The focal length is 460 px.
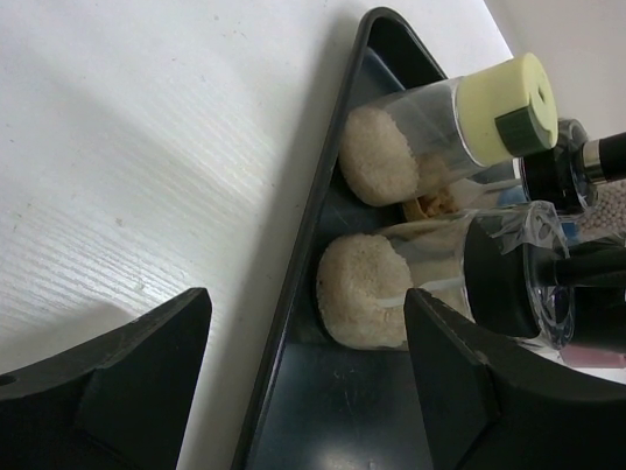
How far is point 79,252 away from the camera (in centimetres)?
15.9

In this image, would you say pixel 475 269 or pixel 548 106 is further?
pixel 548 106

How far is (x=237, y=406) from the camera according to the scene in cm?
19.4

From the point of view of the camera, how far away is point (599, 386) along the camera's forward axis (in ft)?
0.22

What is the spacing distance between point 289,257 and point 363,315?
0.05 meters

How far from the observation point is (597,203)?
27.7 centimetres

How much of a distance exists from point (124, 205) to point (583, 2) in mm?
538

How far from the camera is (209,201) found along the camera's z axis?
201mm

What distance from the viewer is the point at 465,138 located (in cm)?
22.1

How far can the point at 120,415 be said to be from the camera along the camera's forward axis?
8.7 centimetres

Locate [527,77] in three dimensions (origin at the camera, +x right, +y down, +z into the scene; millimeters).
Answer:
(97, -71, 204)

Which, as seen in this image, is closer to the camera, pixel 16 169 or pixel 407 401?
pixel 16 169

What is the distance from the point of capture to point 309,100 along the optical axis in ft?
0.85

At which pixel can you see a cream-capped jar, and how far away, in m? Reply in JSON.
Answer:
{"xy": [504, 109], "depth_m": 0.206}

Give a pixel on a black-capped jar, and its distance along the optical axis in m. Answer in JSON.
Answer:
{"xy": [517, 278], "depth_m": 0.165}

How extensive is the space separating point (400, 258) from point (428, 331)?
103 mm

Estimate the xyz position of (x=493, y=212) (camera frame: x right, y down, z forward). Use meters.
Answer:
(0.075, -0.009, 0.186)

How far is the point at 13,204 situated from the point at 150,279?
0.171ft

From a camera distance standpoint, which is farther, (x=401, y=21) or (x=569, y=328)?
(x=401, y=21)
